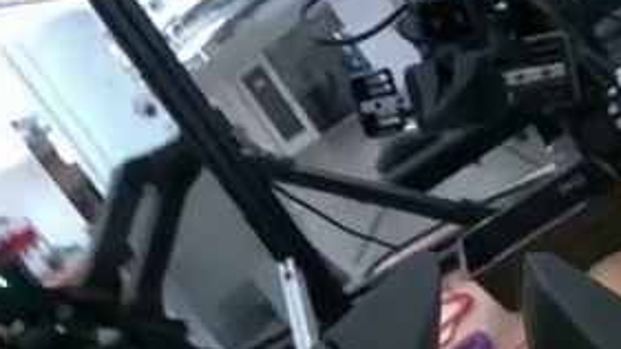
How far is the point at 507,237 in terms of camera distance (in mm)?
685

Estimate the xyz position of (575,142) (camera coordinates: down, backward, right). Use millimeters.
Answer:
(-34, -737, 284)

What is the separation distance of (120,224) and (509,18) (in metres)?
0.542

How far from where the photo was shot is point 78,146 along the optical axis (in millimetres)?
4050

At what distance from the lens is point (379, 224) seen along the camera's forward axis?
0.982 meters

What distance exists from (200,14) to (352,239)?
3.434 meters

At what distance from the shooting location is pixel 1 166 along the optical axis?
4.098 m

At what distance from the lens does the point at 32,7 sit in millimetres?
3944

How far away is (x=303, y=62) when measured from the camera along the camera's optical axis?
4.327 meters

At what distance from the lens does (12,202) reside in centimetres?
413.0

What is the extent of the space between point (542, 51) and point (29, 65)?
3771 mm

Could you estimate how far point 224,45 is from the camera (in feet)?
13.966

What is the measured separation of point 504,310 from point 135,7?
495 millimetres

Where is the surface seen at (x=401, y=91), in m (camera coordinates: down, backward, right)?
(-0.068, -0.588, 0.076)

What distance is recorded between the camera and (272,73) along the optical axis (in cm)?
434.1

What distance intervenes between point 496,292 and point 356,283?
0.337 metres

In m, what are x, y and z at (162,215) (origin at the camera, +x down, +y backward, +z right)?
(0.051, -0.942, -0.181)
